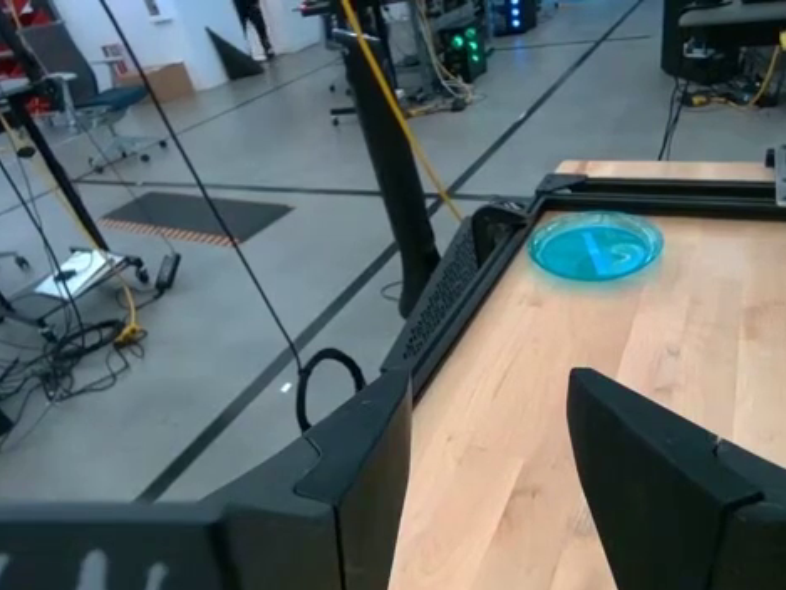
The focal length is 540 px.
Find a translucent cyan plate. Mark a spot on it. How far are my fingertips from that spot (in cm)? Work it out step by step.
Where the fingertips would meet: at (492, 401), depth: about 11.0 cm
Translucent cyan plate: at (595, 245), depth: about 65.8 cm
Ahead = object depth - fingertip depth = 65.8 - 11.0 = 54.8 cm
Right of the fingertips: about 17.6 cm
Down from the fingertips: about -9.3 cm
Distance = sqrt(ahead^2 + right^2 + down^2) = sqrt(54.8^2 + 17.6^2 + (-9.3)^2) = 58.3 cm
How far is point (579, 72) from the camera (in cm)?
469.8
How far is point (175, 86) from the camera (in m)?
6.05
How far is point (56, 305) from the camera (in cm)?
245.9
